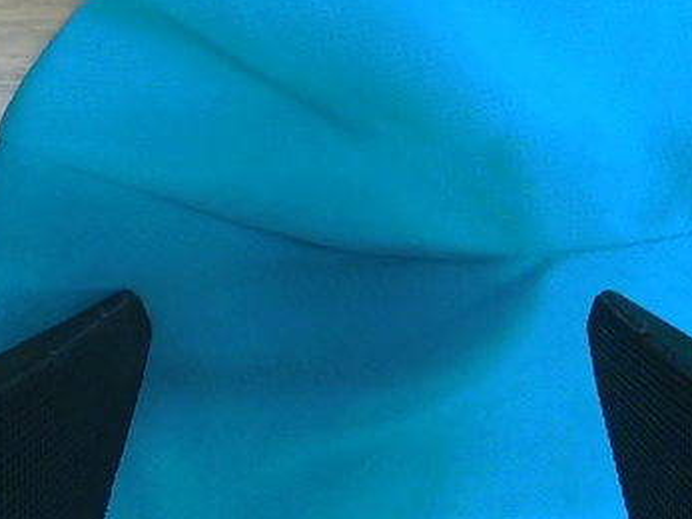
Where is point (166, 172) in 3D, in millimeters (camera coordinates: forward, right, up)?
(148, -33, 16)

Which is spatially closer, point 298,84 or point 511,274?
point 298,84

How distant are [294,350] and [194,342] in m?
0.020

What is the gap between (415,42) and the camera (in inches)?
5.81

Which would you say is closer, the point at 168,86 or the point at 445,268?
the point at 168,86

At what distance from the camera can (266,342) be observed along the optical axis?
0.160 metres

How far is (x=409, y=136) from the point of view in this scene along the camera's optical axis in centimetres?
15.3

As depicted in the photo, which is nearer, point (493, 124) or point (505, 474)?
point (493, 124)

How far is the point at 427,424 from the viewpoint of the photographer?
17.2cm

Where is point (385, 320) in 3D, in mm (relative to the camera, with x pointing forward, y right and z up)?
(164, 9, -13)

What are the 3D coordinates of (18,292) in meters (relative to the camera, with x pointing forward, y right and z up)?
(0.148, -0.060, -0.006)

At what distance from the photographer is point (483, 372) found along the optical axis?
17.2 cm

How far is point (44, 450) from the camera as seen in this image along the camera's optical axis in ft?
0.363

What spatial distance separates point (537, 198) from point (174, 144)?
74 mm

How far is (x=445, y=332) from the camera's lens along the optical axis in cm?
16.8

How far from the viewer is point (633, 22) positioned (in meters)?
0.161

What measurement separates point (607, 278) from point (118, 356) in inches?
4.15

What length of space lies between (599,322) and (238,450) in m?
0.077

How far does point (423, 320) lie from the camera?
166mm

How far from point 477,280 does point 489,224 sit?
0.51 inches

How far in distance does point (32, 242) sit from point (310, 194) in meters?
0.052
